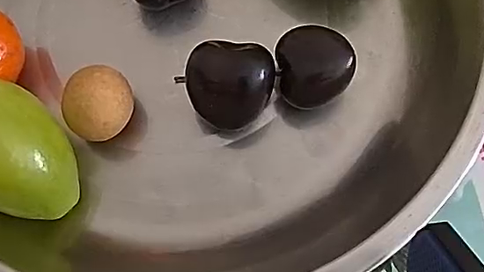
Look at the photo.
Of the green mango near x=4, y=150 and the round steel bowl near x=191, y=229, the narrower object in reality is the green mango.
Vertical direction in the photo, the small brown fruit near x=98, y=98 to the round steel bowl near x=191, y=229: down.
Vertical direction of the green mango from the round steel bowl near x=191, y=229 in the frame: up
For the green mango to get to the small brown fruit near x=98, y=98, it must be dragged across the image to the right.
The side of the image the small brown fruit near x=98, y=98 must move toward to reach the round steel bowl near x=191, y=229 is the right.
